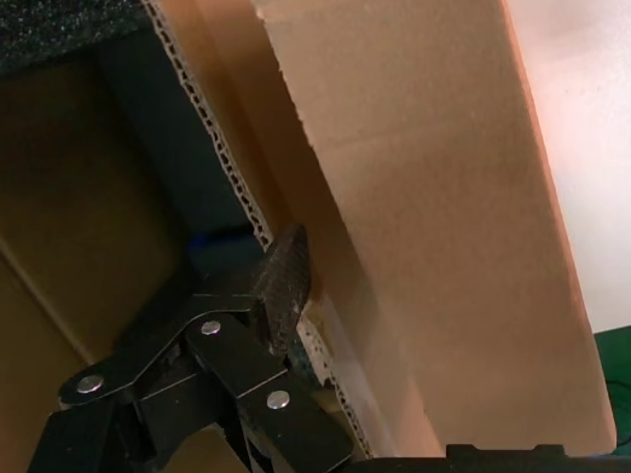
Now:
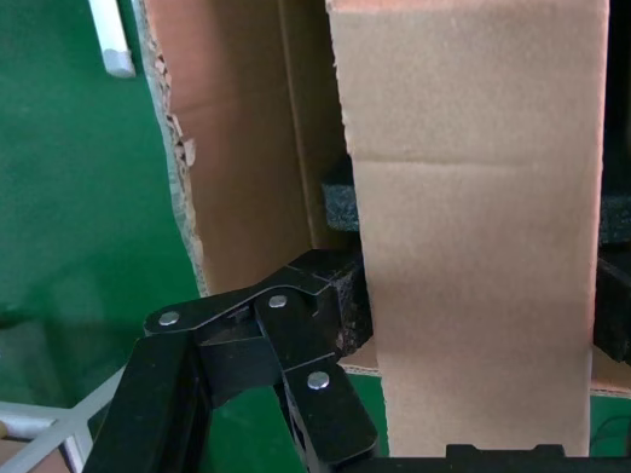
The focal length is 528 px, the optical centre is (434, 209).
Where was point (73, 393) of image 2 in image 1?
out of view
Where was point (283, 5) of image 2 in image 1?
out of view
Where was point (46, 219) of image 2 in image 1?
out of view
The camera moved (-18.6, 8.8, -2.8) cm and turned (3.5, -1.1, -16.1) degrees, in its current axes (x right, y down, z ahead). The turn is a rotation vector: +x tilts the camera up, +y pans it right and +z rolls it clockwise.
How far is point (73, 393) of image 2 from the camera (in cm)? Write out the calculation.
Match in image 1: out of view, so can't triangulate
Depth by eye ≈ 166.1 cm
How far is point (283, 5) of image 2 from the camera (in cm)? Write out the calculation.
Match in image 1: out of view, so can't triangulate
Depth by eye ≈ 39.9 cm
